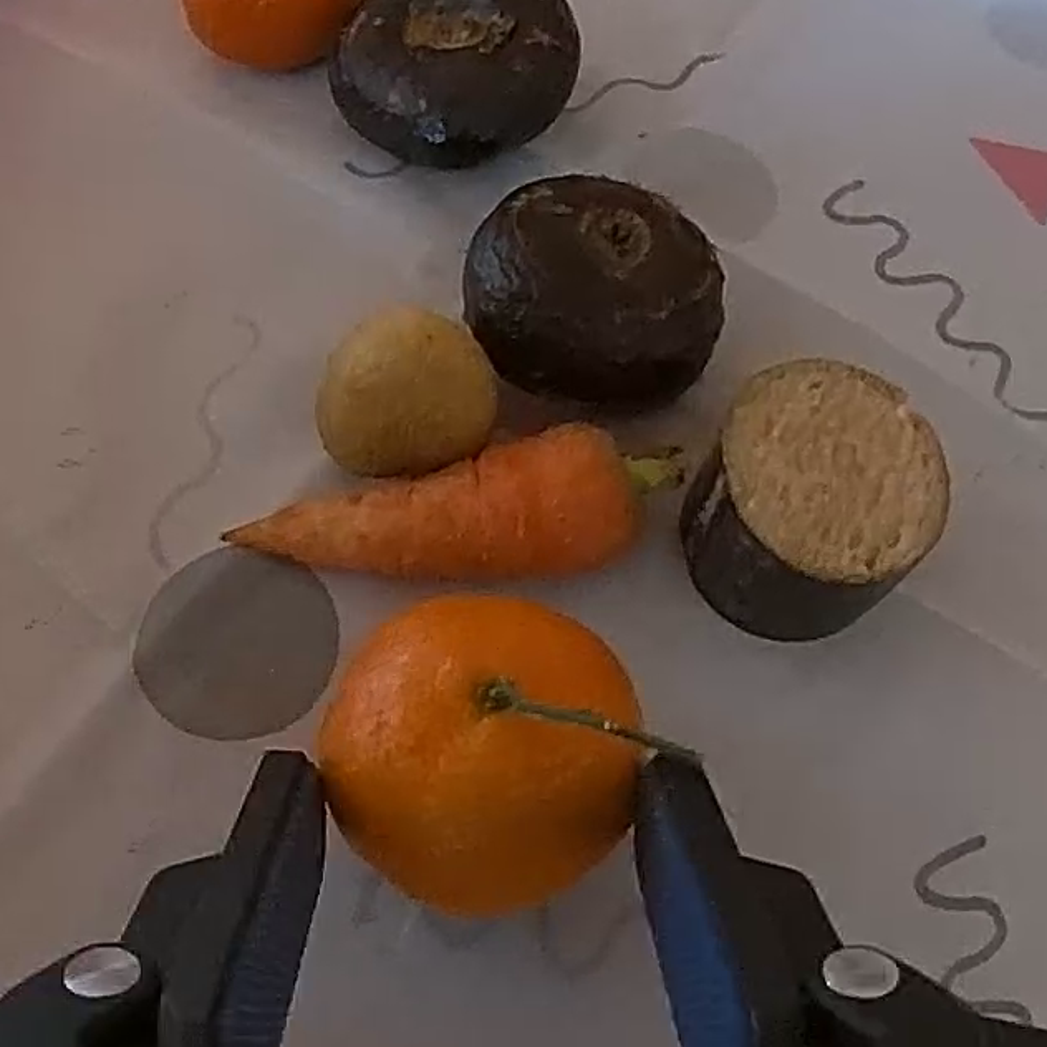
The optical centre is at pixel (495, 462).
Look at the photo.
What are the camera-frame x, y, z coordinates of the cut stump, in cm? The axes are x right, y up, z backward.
[4.6, 0.1, -13.2]
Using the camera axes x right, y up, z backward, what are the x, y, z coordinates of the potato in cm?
[-1.0, 1.6, -14.7]
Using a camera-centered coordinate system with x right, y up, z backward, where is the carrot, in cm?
[-0.2, 0.0, -14.4]
